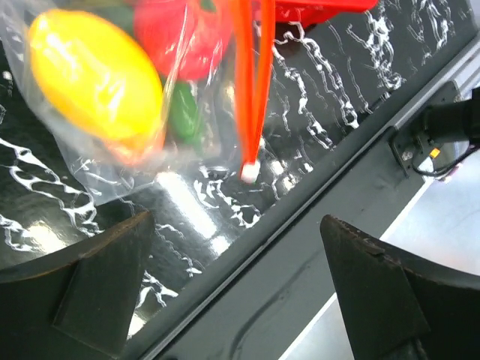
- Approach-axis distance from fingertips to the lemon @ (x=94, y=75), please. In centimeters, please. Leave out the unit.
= 8.2
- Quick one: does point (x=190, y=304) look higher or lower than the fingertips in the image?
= lower
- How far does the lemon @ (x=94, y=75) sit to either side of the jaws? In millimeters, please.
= left by 88
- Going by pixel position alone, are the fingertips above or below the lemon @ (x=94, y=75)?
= below
